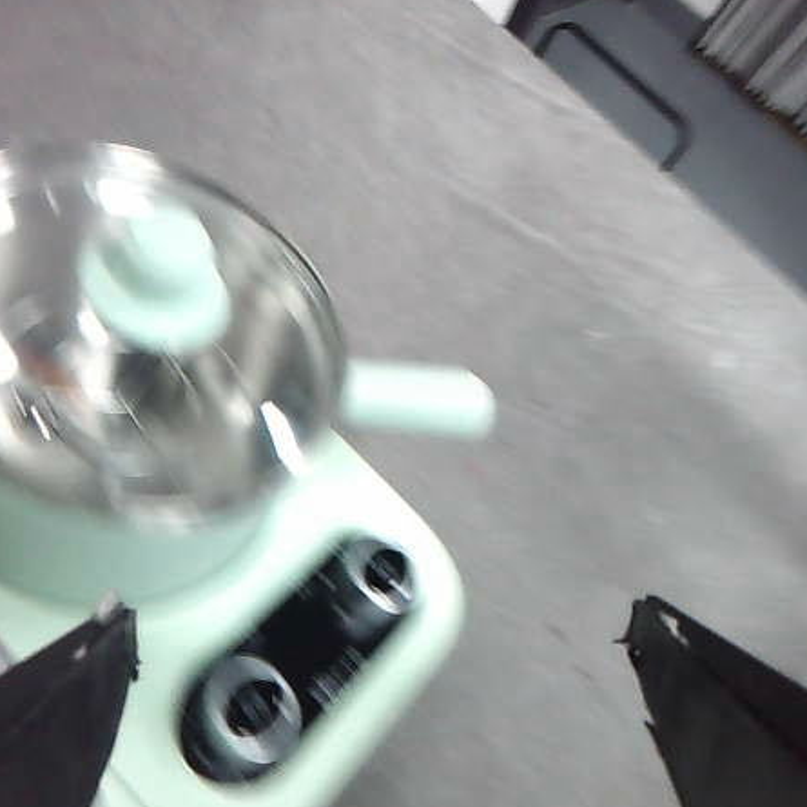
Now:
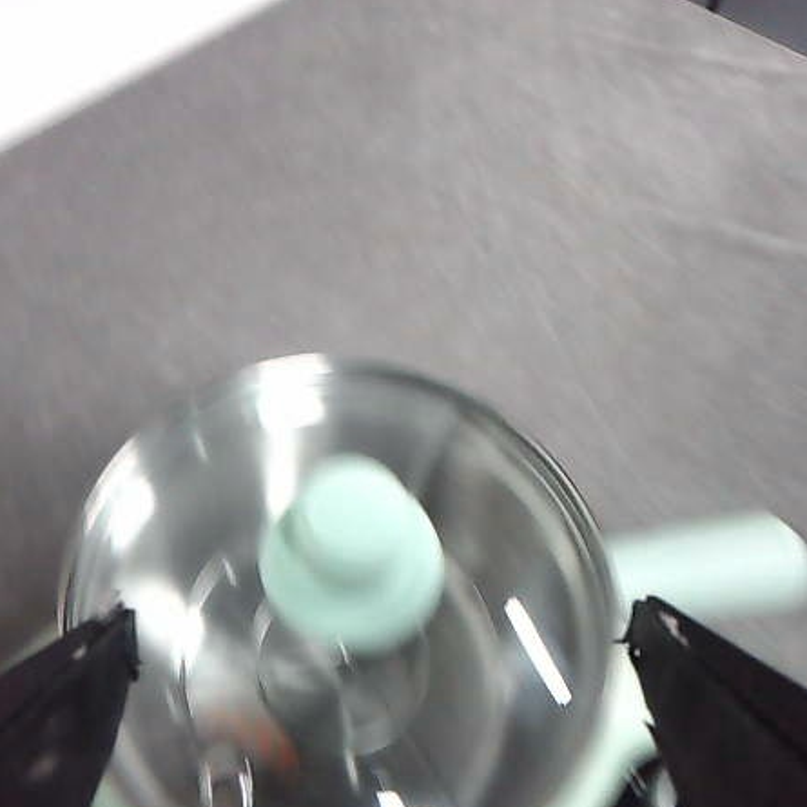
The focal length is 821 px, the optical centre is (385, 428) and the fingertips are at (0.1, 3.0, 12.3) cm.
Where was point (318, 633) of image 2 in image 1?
[114, 334]
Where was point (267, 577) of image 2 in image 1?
[88, 283]
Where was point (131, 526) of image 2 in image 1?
out of view
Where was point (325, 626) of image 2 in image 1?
[123, 323]
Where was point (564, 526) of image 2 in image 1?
[323, 338]
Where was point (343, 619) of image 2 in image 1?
[141, 321]
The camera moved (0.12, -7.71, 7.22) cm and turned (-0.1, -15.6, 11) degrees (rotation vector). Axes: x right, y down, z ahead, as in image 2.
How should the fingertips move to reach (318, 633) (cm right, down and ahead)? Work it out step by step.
In image 1: (114, 334)
Lens distortion: small
Corrected for the turn = (114, 334) rotated by (0.1, 15.6, -11) degrees = (333, 367)
Disparity in y = 367 - 633 = -266 px
Pixels from centre = 367 - 428 = -61 px
Depth = (focal length * move down - pixels from centre * move ahead) / disparity = (821 * (-7.71) - (-61) * 7.22) / (-266) = (-6329.91 - (-440.42)) / (-266) = -5889.49 / (-266) = 22.1 cm
Right of the camera = (x - centre x) * depth / focal length = (318 - 385) * 22.1 / 821 = -1.8 cm
Down from the camera = (y - centre y) * depth / focal length = (633 - 428) * 22.1 / 821 = 5.5 cm
Offset = (right, down, depth) - fingertips = (-1.8, 5.5, 22.1) - (0.1, 3.0, 12.3) = (-1.9, 2.5, 9.8) cm
Between the fingers? no
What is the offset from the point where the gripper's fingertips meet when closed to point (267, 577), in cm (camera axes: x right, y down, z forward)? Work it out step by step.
In image 1: (88, 283)
Lens distortion: small
Corrected for the turn = (88, 283) rotated by (0.1, 15.6, -11) degrees = (302, 325)
Disparity in y = 325 - 577 = -252 px
Pixels from centre = 325 - 428 = -103 px
Depth = (focal length * move down - pixels from centre * move ahead) / disparity = (821 * (-7.71) - (-103) * 7.22) / (-252) = (-6329.91 - (-743.66)) / (-252) = -5586.25 / (-252) = 22.2 cm
Right of the camera = (x - centre x) * depth / focal length = (267 - 385) * 22.2 / 821 = -3.2 cm
Down from the camera = (y - centre y) * depth / focal length = (577 - 428) * 22.2 / 821 = 4.0 cm
Offset = (right, down, depth) - fingertips = (-3.2, 4.0, 22.2) - (0.1, 3.0, 12.3) = (-3.3, 1.0, 9.9) cm
Between the fingers? no
